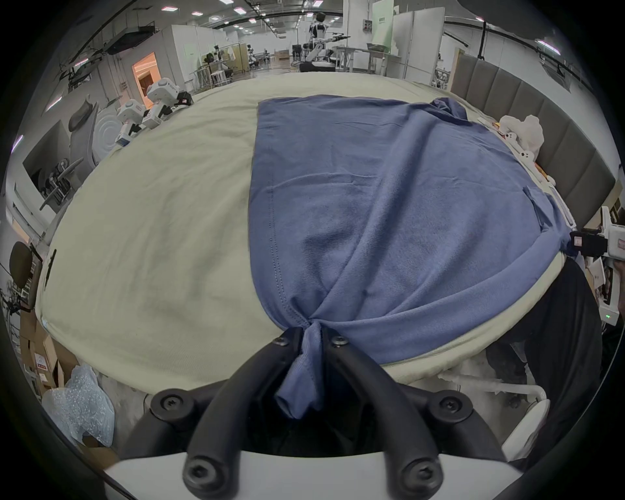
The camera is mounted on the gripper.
Q: Depth reading at the point at (329, 104)? Measure in meters. Leave out the unit.
A: 0.284
Q: In terms of distance to the camera, which is greater: the point at (316, 139) or the point at (338, 280)?
A: point at (316, 139)
Q: Which is the closer of the two, the point at (325, 194) or the point at (362, 130)?
A: point at (325, 194)
Q: I want to know how far the point at (368, 158) is from the camera. Measure in meters. Leave out the unit.
A: 0.178
Q: Checking: how far is the point at (284, 222) from my camera right now? Measure in meters. Leave out the unit.
A: 0.141
Q: Give an estimate of the distance between the point at (325, 194) and the point at (368, 158). Measure in meters. Leave out the unit.
A: 0.075
